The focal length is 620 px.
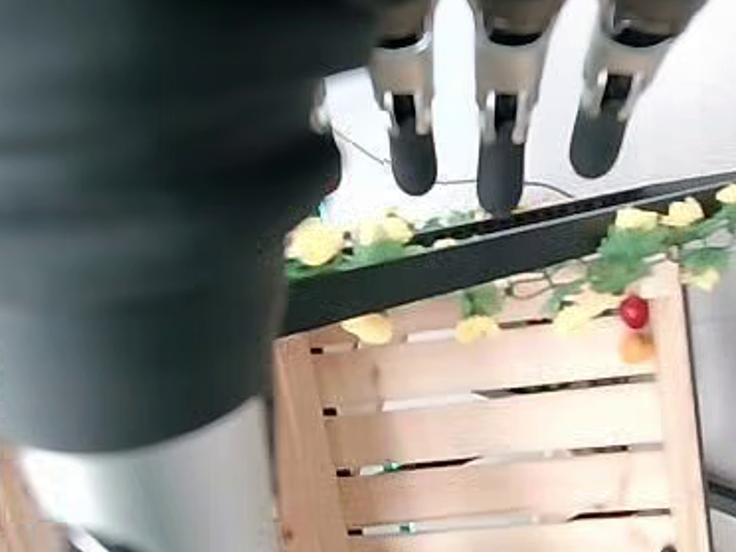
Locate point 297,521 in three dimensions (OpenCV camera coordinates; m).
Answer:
(-0.075, 0.262, 0.654)

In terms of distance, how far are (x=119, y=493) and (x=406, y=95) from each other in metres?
0.124

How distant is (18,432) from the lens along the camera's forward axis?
0.226 ft

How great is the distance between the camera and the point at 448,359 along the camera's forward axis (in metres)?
0.699

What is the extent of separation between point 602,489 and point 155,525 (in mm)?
685

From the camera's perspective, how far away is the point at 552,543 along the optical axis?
676mm

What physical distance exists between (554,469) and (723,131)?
644mm

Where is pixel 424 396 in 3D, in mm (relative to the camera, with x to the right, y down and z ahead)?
(65, 140, 710)

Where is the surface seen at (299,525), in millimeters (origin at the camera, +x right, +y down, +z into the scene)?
(-72, 266, 653)

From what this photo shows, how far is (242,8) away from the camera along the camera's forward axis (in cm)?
5.5

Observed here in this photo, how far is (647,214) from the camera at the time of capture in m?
0.512

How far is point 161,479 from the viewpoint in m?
0.068

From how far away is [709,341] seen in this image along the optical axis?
1.024 m

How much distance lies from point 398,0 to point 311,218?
29mm

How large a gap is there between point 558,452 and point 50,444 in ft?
2.214

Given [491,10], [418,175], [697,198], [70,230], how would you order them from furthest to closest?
[697,198]
[418,175]
[491,10]
[70,230]

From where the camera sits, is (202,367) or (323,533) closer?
(202,367)

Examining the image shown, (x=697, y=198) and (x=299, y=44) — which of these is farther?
(x=697, y=198)

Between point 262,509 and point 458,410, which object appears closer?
point 262,509

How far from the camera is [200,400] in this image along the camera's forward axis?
6.8 centimetres

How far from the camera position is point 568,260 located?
0.493 m

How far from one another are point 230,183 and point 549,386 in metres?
0.658

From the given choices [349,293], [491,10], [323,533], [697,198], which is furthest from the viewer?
[323,533]
